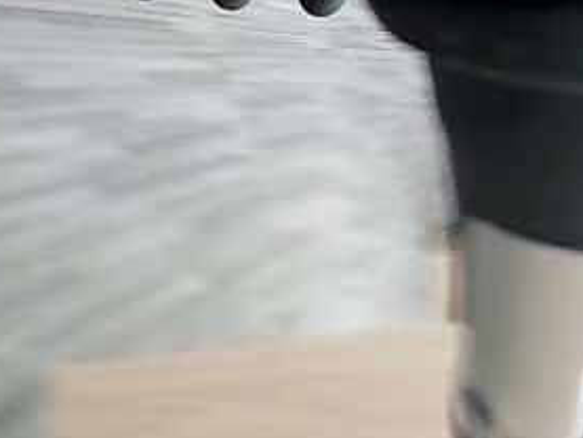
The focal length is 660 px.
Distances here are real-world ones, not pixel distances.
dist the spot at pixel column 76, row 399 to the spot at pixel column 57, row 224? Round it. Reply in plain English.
The distance is about 0.29 metres.

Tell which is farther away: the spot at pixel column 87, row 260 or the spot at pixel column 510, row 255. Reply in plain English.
The spot at pixel column 87, row 260 is the farther one.

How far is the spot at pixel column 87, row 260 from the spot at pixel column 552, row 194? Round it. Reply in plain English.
Straight line: 1.02 metres.

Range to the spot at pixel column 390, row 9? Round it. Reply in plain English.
Maybe 0.07 metres.

